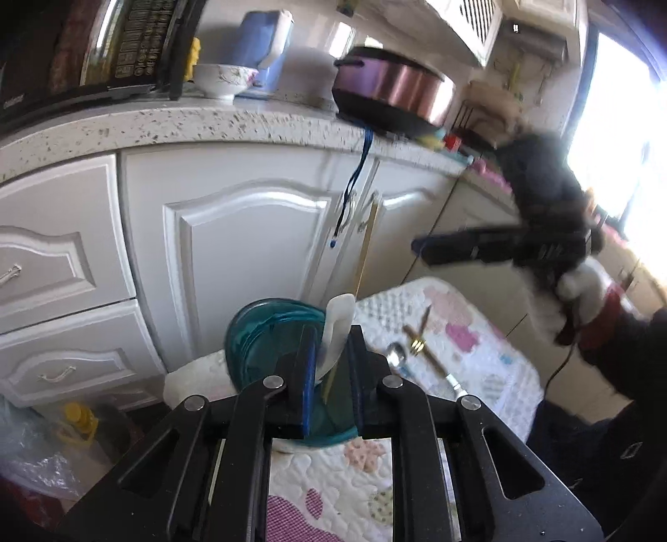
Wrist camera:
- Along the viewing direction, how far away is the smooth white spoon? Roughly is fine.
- Maybe 12 centimetres.
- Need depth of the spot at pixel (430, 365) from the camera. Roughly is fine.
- 37 centimetres from the camera.
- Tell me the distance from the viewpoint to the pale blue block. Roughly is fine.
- I don't see the pale blue block anywhere in the frame.
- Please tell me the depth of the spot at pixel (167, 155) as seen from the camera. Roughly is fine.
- I'd estimate 24 centimetres.
